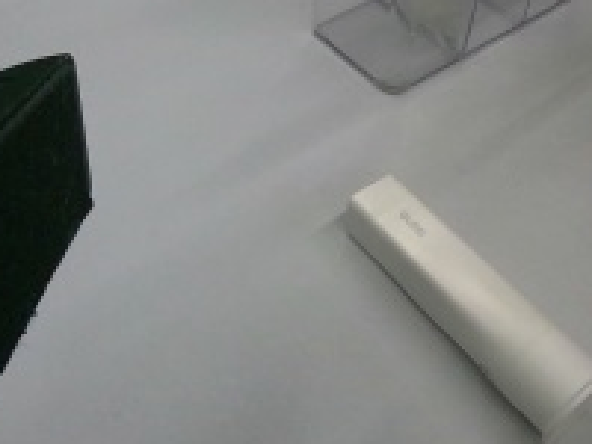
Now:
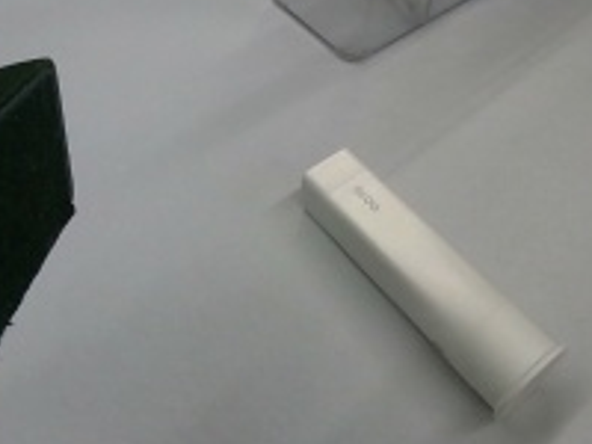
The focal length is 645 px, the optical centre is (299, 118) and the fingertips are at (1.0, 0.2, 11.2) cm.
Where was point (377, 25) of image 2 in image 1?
[416, 58]
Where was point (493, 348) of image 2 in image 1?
[540, 372]
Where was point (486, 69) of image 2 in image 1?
[523, 103]
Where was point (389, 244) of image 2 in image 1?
[435, 268]
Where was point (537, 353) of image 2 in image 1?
[584, 377]
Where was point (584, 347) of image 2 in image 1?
out of view
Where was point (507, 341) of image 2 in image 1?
[554, 365]
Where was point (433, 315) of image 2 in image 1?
[479, 338]
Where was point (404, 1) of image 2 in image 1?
[442, 36]
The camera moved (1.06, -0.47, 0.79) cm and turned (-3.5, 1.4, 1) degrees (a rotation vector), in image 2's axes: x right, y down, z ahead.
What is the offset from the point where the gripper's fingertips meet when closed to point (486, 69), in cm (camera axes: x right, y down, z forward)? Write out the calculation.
Match in image 1: (523, 103)
Lens distortion: small
With the camera's turn undone = (523, 103) rotated by (3.5, -1.4, -1) degrees = (506, 60)
Shift in x = 506 − 486 = 20 px
Pixels from centre = 506 − 299 = 207 px
Depth = (focal length × move right − pixels from centre × move ahead) / shift = (645 × 1.06 − 207 × 0.79) / 20 = (683.7 − 163.53) / 20 = 520.17 / 20 = 26.0 cm
Right of the camera = (x − centre x) × depth / focal length = (486 − 299) × 26.0 / 645 = 7.5 cm
Down from the camera = (y − centre y) × depth / focal length = (69 − 118) × 26.0 / 645 = -2.0 cm
Offset = (right, down, depth) − fingertips = (7.5, -2.0, 26.0) − (1.0, 0.2, 11.2) = (6.5, -2.2, 14.8) cm
Is that point where the fingertips would close? no
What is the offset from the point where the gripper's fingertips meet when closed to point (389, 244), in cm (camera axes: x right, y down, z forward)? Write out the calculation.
Match in image 1: (435, 268)
Lens distortion: small
With the camera's turn undone = (435, 268) rotated by (3.5, -1.4, -1) degrees = (419, 224)
Shift in x = 419 − 389 = 30 px
Pixels from centre = 419 − 299 = 120 px
Depth = (focal length × move right − pixels from centre × move ahead) / shift = (645 × 1.06 − 120 × 0.79) / 30 = (683.7 − 94.8) / 30 = 588.9 / 30 = 19.6 cm
Right of the camera = (x − centre x) × depth / focal length = (389 − 299) × 19.6 / 645 = 2.7 cm
Down from the camera = (y − centre y) × depth / focal length = (244 − 118) × 19.6 / 645 = 3.8 cm
Offset = (right, down, depth) − fingertips = (2.7, 3.8, 19.6) − (1.0, 0.2, 11.2) = (1.7, 3.6, 8.4) cm
Is that point where the fingertips would close? no
